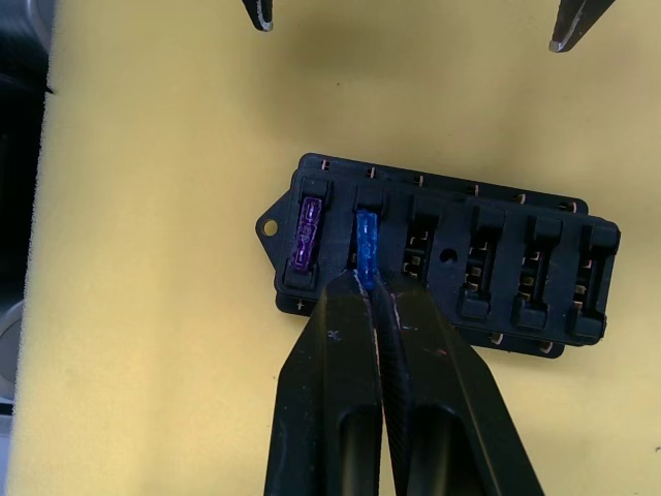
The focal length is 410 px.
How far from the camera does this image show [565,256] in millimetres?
107

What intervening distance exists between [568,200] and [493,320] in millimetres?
46

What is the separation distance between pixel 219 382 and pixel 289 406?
0.079m

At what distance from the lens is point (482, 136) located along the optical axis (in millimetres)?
130

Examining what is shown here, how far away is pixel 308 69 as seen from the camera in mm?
129

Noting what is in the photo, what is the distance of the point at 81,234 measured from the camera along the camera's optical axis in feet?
0.434

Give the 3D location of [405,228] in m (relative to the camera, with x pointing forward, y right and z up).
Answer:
(0.109, 0.020, 0.005)

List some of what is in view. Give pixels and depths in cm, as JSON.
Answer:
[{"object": "purple fuse", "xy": [307, 236], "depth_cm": 10.6}, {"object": "blue fuse", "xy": [367, 249], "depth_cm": 10.5}]

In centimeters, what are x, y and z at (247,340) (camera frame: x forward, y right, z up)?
(13.0, -2.7, -3.0)

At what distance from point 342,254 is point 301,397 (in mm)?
52

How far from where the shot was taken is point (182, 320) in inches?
5.14

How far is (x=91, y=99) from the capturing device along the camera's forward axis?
133 millimetres

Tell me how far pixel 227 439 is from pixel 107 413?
0.041m

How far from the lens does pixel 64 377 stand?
0.436 feet

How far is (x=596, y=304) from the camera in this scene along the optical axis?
0.106 meters
